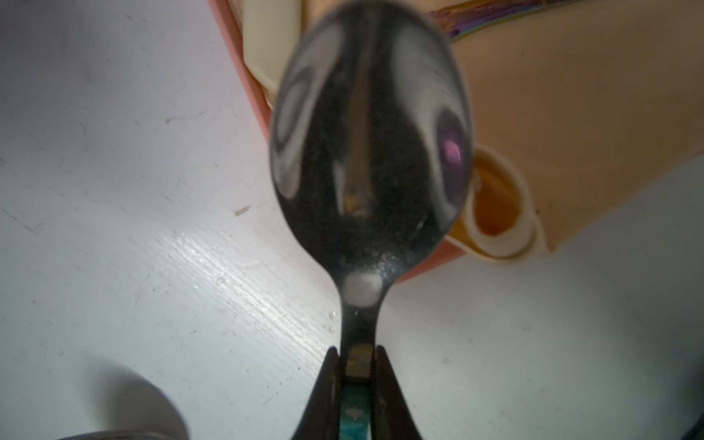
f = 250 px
Input: Compute the depth of the point at (514, 389) in camera coordinates.
Output: roughly 14.7 centimetres
Input: Determine the distance from the point at (261, 220) to the point at (265, 361).
Output: roughly 7.2 centimetres
Input: I need to know: is the point at (79, 270) over 20 centimetres from the camera? Reply YES or NO.
Output: NO
Input: distance from camera to the point at (261, 220)?
Output: roughly 12.1 centimetres
Input: What's the camera's distance to the point at (167, 414)?
Output: roughly 13.4 centimetres
Input: how far away is the point at (79, 242) from the camera in this shot
Output: roughly 11.6 centimetres
Input: Checking: how far is the point at (265, 361) from my camera right now?
Output: roughly 13.3 centimetres
Input: Can you estimate how far the point at (514, 389) is from the point at (79, 270)?
Output: roughly 24.2 centimetres
